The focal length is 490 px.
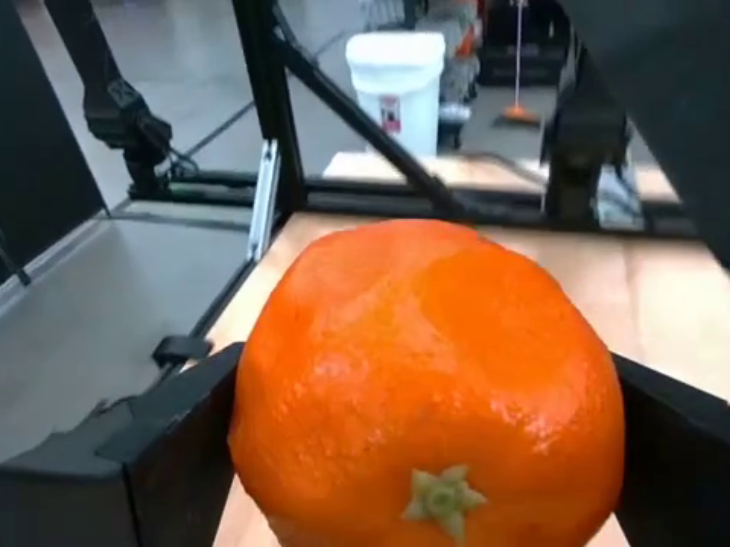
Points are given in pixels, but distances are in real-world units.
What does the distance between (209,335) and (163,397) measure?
0.458 meters

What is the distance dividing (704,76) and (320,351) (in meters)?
0.063

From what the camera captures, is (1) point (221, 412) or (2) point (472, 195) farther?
(2) point (472, 195)

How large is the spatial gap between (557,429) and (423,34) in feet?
7.970

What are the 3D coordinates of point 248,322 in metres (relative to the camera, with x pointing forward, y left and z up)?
(0.522, 0.124, -0.053)

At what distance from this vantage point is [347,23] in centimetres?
454.7

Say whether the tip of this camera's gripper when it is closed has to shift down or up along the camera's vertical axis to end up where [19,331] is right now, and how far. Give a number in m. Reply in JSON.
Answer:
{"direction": "down", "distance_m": 0.205}

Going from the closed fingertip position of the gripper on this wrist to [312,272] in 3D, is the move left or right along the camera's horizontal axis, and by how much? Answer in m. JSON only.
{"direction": "left", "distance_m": 0.018}

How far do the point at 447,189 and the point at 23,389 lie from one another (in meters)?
1.673

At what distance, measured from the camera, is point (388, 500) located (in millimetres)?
69

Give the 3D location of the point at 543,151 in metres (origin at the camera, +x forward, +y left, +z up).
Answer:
(0.552, -0.200, 0.137)

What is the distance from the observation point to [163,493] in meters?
0.067

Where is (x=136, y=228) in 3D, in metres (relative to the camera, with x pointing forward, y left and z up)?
(2.371, 1.117, 0.219)

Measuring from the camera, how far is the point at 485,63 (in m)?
3.236

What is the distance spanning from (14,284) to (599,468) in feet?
8.115

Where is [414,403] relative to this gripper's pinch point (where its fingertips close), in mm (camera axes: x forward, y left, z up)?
(-42, 2, 1)

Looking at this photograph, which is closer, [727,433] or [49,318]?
[727,433]

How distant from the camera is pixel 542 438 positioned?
0.067 metres

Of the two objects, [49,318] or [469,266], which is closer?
[469,266]

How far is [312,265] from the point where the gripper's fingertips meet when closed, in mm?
34

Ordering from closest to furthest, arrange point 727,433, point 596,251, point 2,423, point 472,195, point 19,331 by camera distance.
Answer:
point 727,433, point 596,251, point 472,195, point 2,423, point 19,331

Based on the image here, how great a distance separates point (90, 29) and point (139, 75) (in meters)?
3.850

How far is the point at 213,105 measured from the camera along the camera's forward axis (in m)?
3.341

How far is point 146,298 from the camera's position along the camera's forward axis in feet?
6.348

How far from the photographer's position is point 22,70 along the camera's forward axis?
192.2 centimetres

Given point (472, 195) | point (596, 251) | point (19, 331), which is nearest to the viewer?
point (596, 251)

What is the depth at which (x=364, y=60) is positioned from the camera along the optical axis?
2149mm
